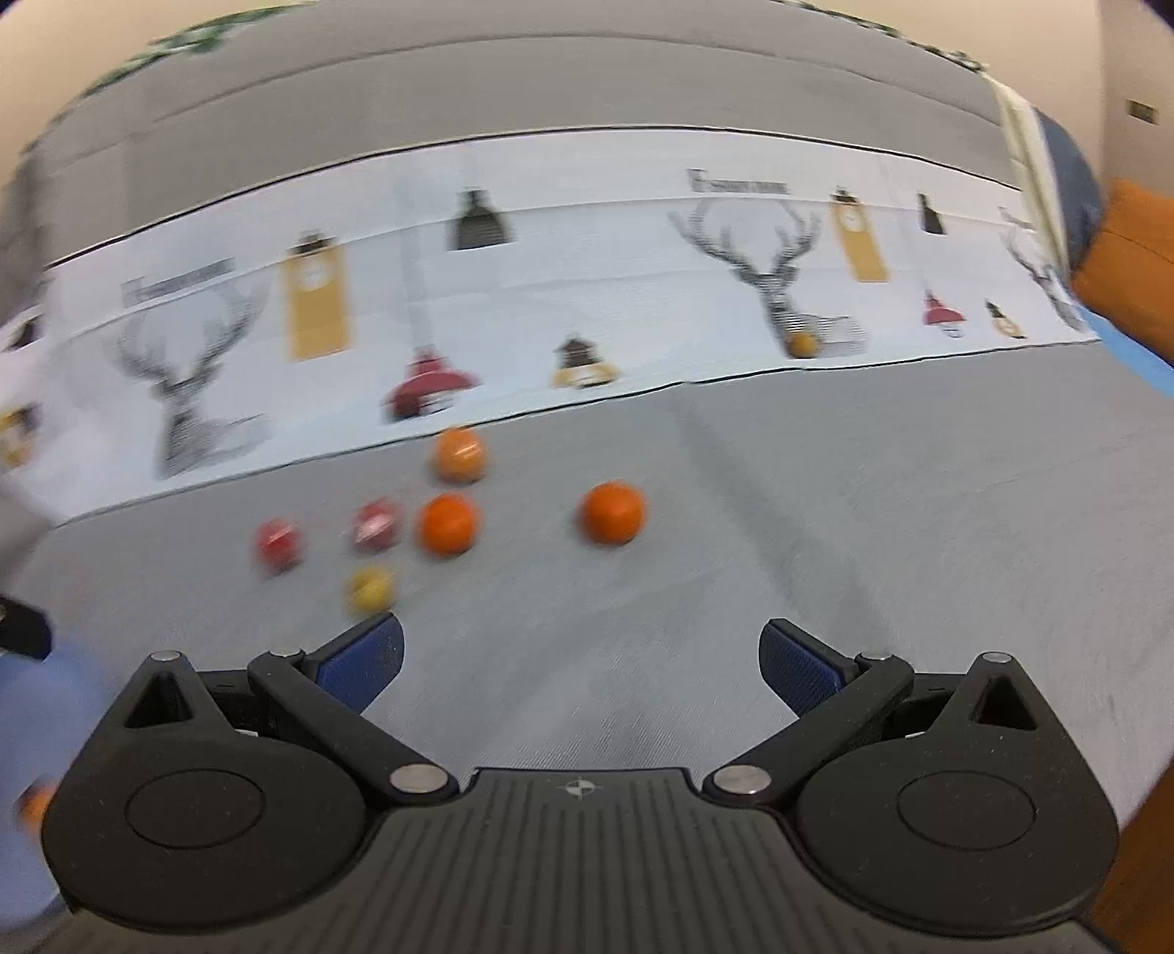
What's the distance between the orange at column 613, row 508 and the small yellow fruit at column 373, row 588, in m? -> Around 0.141 metres.
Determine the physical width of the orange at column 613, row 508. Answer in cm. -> 3.7 centimetres or so.
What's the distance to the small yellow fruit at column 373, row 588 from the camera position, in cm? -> It's roughly 27.5 centimetres from the lens.
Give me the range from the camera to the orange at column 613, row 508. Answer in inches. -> 12.2 inches.
